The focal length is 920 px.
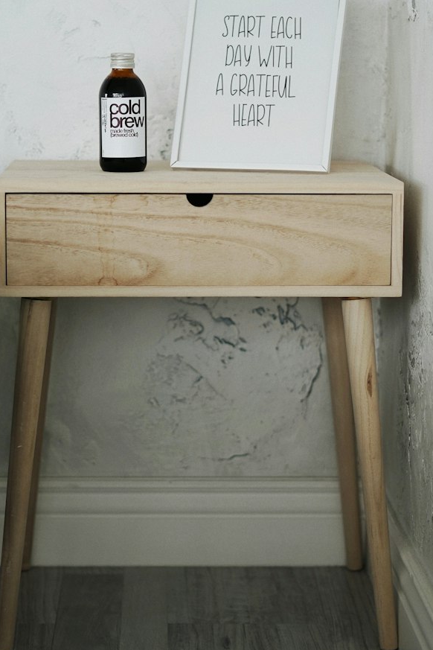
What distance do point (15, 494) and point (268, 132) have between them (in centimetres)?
65

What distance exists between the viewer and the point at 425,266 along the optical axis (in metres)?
1.33

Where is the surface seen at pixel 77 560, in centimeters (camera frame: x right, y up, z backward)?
(-25, -42, -166)

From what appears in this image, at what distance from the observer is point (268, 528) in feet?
5.47

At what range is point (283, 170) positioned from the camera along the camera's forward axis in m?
1.37

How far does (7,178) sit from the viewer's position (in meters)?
1.27

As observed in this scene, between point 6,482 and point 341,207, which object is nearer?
point 341,207

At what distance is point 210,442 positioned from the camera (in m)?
1.66

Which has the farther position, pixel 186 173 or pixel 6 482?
pixel 6 482

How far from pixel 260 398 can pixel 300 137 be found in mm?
501

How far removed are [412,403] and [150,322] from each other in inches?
18.6

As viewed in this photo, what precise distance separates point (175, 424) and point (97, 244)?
1.61 ft

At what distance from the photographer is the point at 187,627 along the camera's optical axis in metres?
1.47

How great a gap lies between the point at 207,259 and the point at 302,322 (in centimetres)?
39

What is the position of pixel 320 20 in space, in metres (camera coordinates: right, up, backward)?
(0.16, 0.46, -1.37)

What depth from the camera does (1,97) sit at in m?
1.51

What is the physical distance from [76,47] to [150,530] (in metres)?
0.85

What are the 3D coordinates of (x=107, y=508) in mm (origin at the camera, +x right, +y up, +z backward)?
(-193, -323, -1654)

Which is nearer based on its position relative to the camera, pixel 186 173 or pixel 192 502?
pixel 186 173

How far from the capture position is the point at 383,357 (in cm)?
163

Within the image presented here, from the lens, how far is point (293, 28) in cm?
137
